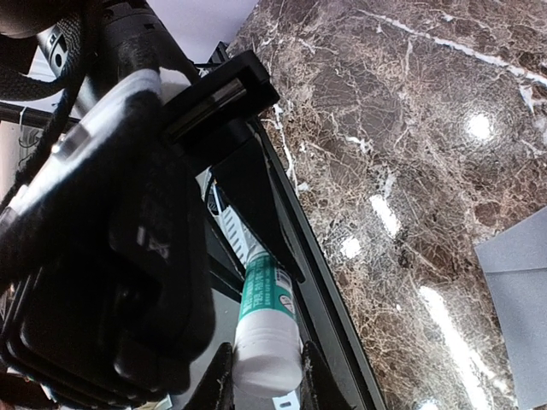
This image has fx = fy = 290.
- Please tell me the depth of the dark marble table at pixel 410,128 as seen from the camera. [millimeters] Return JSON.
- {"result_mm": 196}
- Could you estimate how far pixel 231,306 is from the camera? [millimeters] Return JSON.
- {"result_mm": 339}
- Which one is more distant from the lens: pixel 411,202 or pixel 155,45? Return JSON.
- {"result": "pixel 411,202"}
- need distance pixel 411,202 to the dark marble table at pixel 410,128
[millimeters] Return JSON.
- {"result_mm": 56}
